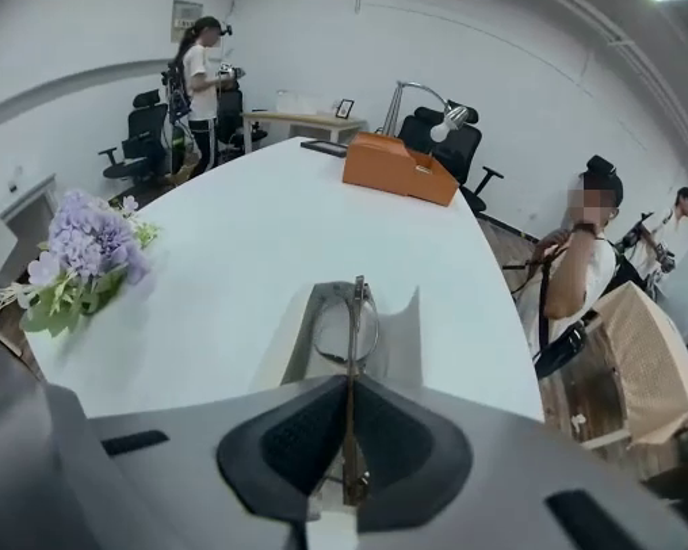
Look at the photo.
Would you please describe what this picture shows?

A gripper is held over a white table in a room with office chairs, a desk lamp, and several people wearing or carrying equipment.

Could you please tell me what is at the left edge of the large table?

It is a bunch of light purple flowers with green leaves.

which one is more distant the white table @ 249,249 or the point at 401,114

The point at 401,114.

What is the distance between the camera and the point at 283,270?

20.4 centimeters.

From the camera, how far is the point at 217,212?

27.2 centimeters.

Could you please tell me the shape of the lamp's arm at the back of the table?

Bent, like an upside-down V

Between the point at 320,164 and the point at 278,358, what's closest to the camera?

The point at 278,358.

